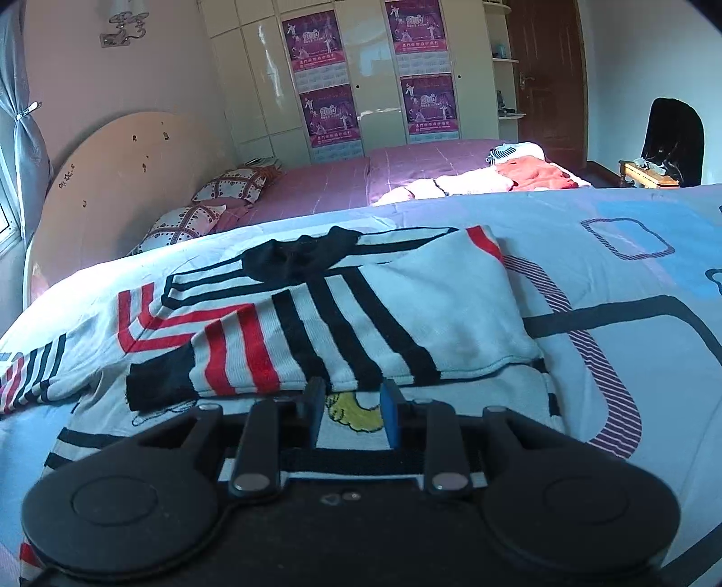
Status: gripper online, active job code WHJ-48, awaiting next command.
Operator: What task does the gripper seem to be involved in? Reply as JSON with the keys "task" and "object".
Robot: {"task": "folding clothes", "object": "striped sweater"}
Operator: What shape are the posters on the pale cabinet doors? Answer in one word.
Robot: Rectangular
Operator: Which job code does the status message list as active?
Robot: WHJ-48
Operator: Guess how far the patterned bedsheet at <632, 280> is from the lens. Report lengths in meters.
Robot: The camera is 0.26 m from the patterned bedsheet at <632, 280>.
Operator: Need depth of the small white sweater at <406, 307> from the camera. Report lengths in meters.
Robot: Depth: 0.29 m.
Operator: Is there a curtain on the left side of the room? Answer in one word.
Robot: Yes
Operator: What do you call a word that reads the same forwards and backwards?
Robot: A palindrome
